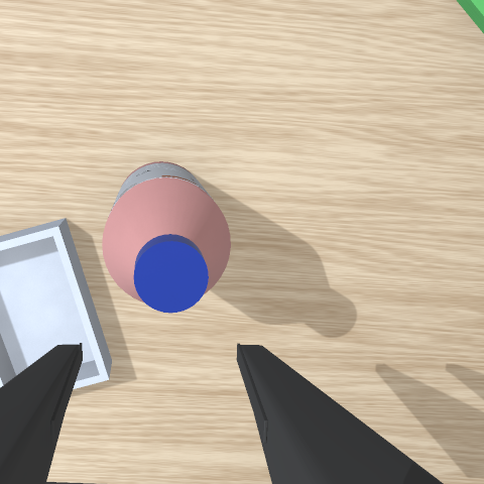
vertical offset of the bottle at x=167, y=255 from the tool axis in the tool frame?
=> Up: 0.5 centimetres
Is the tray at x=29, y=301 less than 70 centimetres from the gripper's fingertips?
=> Yes
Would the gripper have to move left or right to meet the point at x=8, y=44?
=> Left
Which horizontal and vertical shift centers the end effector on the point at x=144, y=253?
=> Left: 0.6 centimetres, up: 0.6 centimetres
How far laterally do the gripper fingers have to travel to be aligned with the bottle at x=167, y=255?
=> Right: 0.3 centimetres
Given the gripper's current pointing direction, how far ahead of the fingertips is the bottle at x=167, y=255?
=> Approximately 7.8 centimetres
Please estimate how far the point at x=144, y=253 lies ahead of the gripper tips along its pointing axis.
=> Approximately 7.8 centimetres
